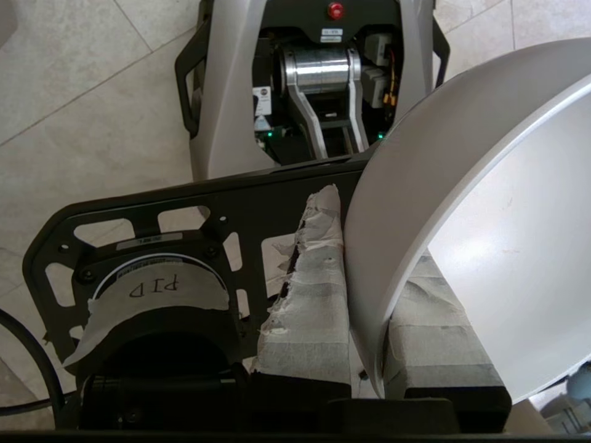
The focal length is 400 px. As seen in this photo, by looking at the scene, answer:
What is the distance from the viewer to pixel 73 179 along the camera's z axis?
1.04 m

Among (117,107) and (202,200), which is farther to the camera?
(117,107)

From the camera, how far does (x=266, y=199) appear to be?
0.957 feet

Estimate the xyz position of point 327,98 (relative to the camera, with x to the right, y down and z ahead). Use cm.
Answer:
(7.3, -27.1, 88.1)

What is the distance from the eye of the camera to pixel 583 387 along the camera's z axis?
2.21 metres

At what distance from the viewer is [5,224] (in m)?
1.06

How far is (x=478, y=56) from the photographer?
1.14 m

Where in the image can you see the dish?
(542,208)

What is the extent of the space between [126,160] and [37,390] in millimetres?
968

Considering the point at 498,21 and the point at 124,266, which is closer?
the point at 124,266

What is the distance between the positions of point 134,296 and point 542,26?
1386 mm

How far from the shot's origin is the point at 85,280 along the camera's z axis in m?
0.26

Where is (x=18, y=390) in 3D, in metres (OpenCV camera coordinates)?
(-0.944, 0.578, 1.418)

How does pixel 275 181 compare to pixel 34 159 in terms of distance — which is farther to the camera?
pixel 34 159

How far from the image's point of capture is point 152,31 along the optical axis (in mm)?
896

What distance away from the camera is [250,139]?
2.742 ft

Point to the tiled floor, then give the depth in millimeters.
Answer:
(50, 111), 934 millimeters

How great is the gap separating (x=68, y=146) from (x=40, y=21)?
0.895ft

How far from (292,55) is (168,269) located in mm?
680
